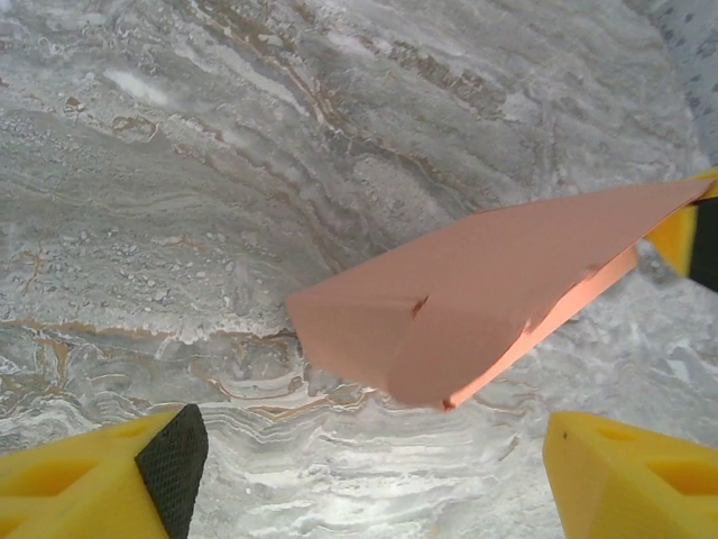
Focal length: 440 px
If I'm looking through this camera, how far away is the spot at (x=543, y=66)? (Unit: meters) Number only. Answer: 0.445
Which sits in front relative to the camera, the spot at (x=617, y=335) or the spot at (x=506, y=440)? Answer: spot at (x=506, y=440)
I want to know how far the spot at (x=468, y=435) is from the camera. (Unit: meters) Number only. Answer: 0.288
